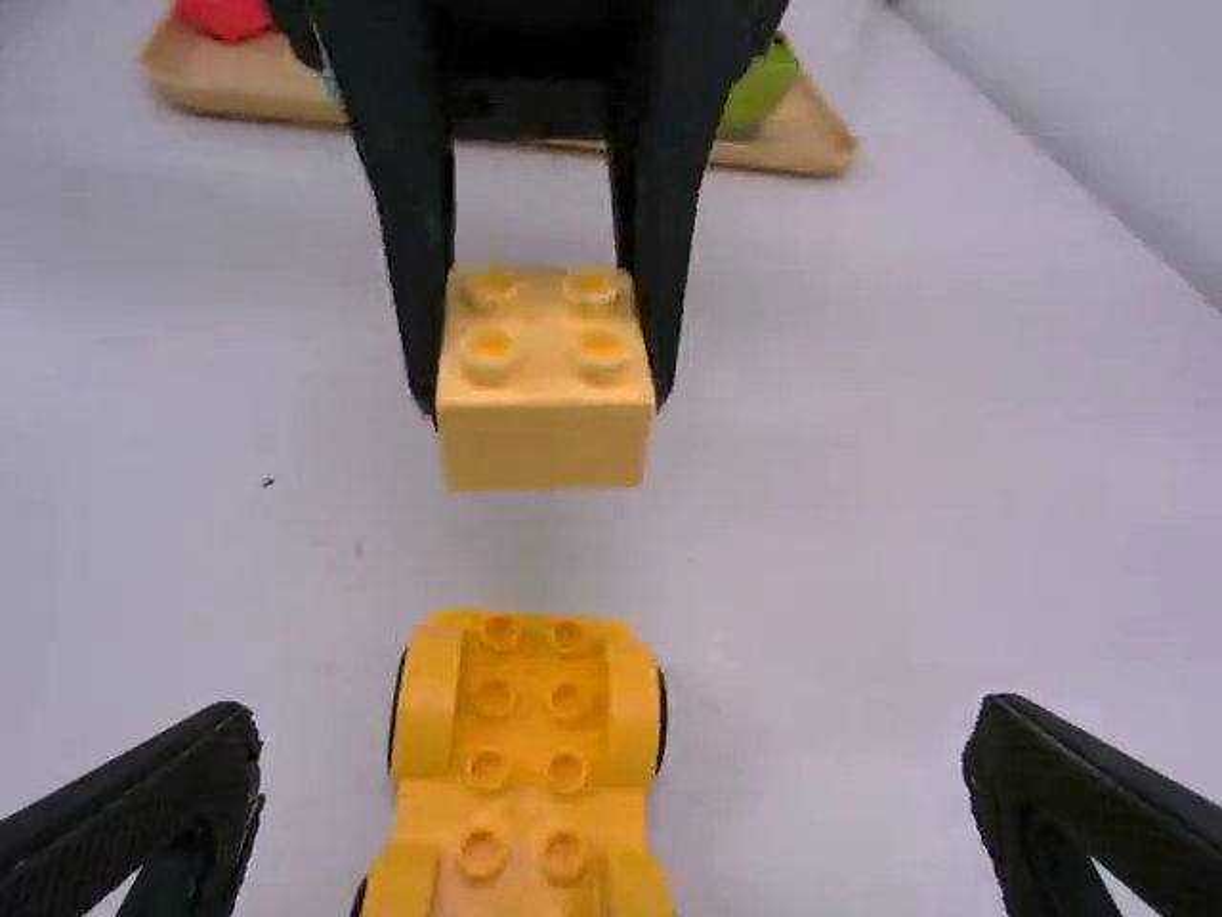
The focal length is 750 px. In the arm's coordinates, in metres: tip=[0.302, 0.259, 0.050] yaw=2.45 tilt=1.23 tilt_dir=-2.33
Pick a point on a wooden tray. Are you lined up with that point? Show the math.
Wooden tray: at (252, 81)
Where the gripper would land, going straight down: (556, 886)
Error right in the picture ≈ -0.175 m
Error up in the picture ≈ 0.365 m
Picture right, in the arm's axes = (cos(yaw), sin(yaw)) = (cos(2.45), sin(2.45)) = (-0.770, 0.638)
Picture up, in the arm's axes = (-sin(yaw), cos(yaw)) = (-0.638, -0.770)
Move = error right * picture right + error up * picture up = -0.175 * (-0.770, 0.638) + 0.365 * (-0.638, -0.770) = (-0.098, -0.393) m
Goal = tip + move = (0.302, 0.259) + (-0.098, -0.393) = (0.204, -0.134) m
Distance to move = sqrt((-0.098)^2 + (-0.393)^2) = 0.405 m
Lined up (within 0.02 m)? 0.405 >= 0.02, so no
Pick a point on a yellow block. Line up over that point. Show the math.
Yellow block: at (545, 383)
Where the gripper would land, going straight down: (556, 886)
Error right in the picture ≈ -0.015 m
Error up in the picture ≈ 0.045 m
Picture right, in the arm's axes = (cos(yaw), sin(yaw)) = (cos(2.45), sin(2.45)) = (-0.770, 0.638)
Picture up, in the arm's axes = (-sin(yaw), cos(yaw)) = (-0.638, -0.770)
Move = error right * picture right + error up * picture up = -0.015 * (-0.770, 0.638) + 0.045 * (-0.638, -0.770) = (-0.017, -0.044) m
Goal = tip + move = (0.302, 0.259) + (-0.017, -0.044) = (0.285, 0.215) m
Distance to move = sqrt((-0.017)^2 + (-0.044)^2) = 0.047 m
Lined up to begin with (within 0.02 m)? 0.047 >= 0.02, so no
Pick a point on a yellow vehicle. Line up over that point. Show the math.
Yellow vehicle: at (527, 721)
Where the gripper would land, going straight down: (556, 886)
Error right in the picture ≈ -0.007 m
Error up in the picture ≈ 0.034 m
Picture right, in the arm's axes = (cos(yaw), sin(yaw)) = (cos(2.45), sin(2.45)) = (-0.770, 0.638)
Picture up, in the arm's axes = (-sin(yaw), cos(yaw)) = (-0.638, -0.770)
Move = error right * picture right + error up * picture up = -0.007 * (-0.770, 0.638) + 0.034 * (-0.638, -0.770) = (-0.016, -0.031) m
Goal = tip + move = (0.302, 0.259) + (-0.016, -0.031) = (0.286, 0.228) m
Distance to move = sqrt((-0.016)^2 + (-0.031)^2) = 0.035 m
Lined up to begin with (within 0.02 m)? 0.035 >= 0.02, so no
